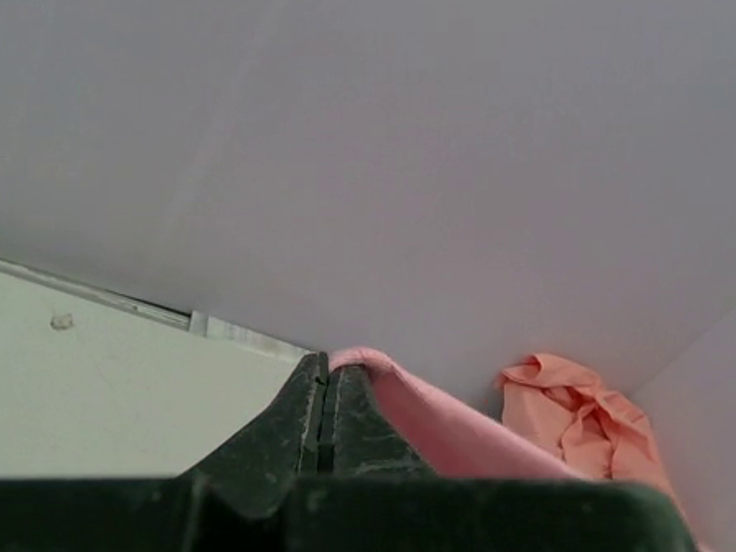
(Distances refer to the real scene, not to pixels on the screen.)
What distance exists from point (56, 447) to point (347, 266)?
41.7 cm

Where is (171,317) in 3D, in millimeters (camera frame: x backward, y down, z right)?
(-850, 56, -261)

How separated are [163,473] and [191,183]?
0.33 m

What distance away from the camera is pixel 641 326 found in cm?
101.4

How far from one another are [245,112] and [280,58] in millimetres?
72

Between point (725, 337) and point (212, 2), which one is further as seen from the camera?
point (725, 337)

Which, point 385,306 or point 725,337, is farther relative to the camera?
point 725,337

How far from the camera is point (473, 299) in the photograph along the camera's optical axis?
0.94m

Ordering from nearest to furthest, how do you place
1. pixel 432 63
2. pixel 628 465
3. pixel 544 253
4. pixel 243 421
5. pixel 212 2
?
1. pixel 212 2
2. pixel 432 63
3. pixel 243 421
4. pixel 544 253
5. pixel 628 465

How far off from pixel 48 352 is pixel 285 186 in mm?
326

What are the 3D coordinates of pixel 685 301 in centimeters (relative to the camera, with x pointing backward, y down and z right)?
(-99.3, 3.9, 48.8)

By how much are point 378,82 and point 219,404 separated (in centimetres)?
41.6

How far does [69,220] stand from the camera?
30.16 inches

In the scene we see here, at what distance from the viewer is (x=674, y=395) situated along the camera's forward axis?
1.05 metres

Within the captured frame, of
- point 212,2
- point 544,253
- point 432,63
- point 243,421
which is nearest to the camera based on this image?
point 212,2

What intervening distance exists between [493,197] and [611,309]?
29.8cm

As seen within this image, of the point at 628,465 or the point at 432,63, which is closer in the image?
the point at 432,63

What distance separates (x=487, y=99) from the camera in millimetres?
749

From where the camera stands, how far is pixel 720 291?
0.99 metres

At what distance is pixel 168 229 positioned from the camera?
795 millimetres

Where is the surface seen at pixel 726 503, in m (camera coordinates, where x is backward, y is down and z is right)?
(-0.909, 0.325, 0.512)

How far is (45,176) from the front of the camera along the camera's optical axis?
725mm

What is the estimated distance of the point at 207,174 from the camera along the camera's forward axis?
75.7cm
